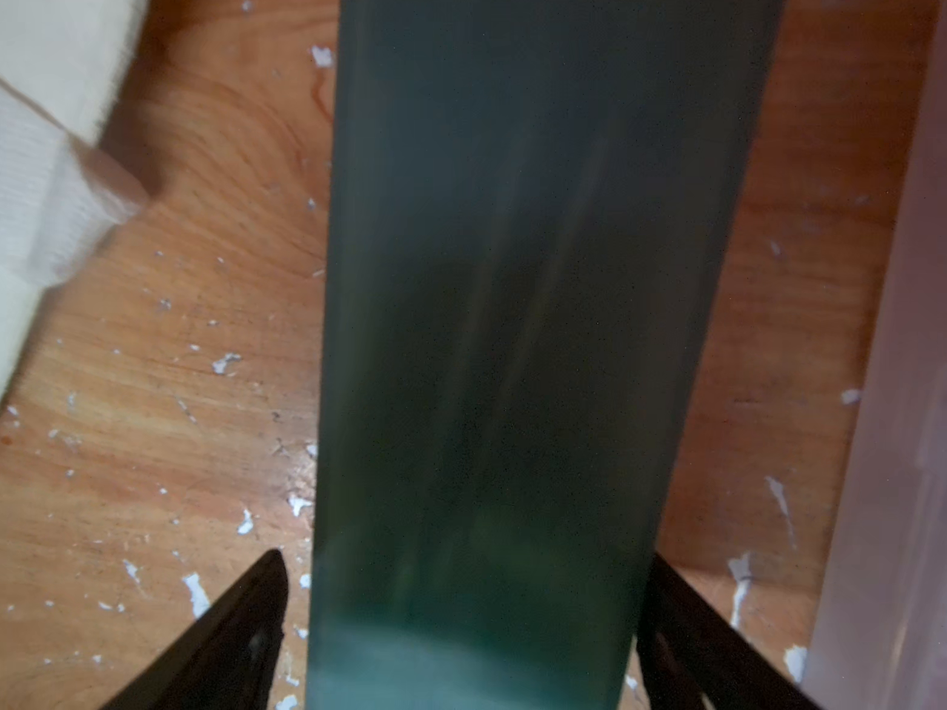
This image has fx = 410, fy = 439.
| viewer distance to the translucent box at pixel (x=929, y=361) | 8.5 centimeters. |
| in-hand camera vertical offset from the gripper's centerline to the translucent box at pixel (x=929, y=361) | Up: 4.6 centimeters. |
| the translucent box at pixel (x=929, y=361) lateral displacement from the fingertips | Right: 9.7 centimeters. |
